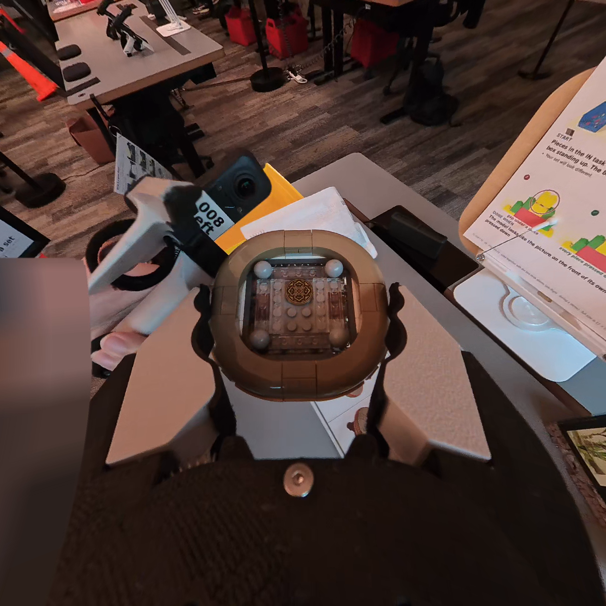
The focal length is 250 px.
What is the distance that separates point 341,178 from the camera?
75.8 centimetres

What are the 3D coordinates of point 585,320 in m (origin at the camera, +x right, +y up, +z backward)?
(0.360, -0.022, -0.324)

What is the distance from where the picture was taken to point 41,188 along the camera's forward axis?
2164 mm

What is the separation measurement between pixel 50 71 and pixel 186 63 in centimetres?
69.8

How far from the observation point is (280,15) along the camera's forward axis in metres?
2.790

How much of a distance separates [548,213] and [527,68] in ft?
10.486

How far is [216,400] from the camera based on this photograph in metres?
0.071

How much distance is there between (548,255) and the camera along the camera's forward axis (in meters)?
0.340

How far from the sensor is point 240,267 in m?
0.144

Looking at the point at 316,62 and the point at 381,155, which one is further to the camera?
the point at 316,62

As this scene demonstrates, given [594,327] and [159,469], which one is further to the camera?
[594,327]

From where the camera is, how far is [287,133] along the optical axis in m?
2.252

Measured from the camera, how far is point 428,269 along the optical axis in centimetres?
56.4

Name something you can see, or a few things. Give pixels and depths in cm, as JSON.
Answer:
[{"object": "grey table", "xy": [406, 190], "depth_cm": 69.4}]

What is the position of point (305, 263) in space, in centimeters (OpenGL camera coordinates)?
(0.2, 2.4, -15.4)

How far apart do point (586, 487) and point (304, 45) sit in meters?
4.325

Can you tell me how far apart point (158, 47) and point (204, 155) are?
0.912m

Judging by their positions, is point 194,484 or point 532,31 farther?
point 532,31
